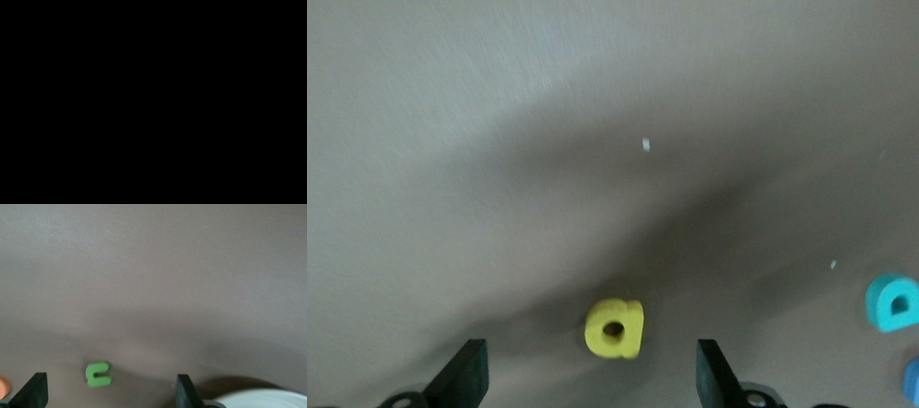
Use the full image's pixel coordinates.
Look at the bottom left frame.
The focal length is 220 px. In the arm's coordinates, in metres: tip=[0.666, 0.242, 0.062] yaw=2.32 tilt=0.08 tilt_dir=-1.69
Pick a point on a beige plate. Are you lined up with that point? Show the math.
Beige plate: at (265, 405)
Where the gripper would land: (120, 354)
Error right in the picture ≈ 0.140 m
Error up in the picture ≈ -0.047 m
Picture right, in the arm's axes = (cos(yaw), sin(yaw)) = (cos(2.32), sin(2.32)) = (-0.681, 0.732)
Picture up, in the arm's axes = (-sin(yaw), cos(yaw)) = (-0.732, -0.681)
Move = error right * picture right + error up * picture up = 0.140 * (-0.681, 0.732) + (-0.047) * (-0.732, -0.681) = (-0.061, 0.134) m
Goal = tip + move = (0.666, 0.242) + (-0.061, 0.134) = (0.605, 0.376) m
Length of the move = sqrt((-0.061)^2 + 0.134^2) = 0.147 m
Lined up (within 0.02 m)? 0.147 >= 0.02, so no
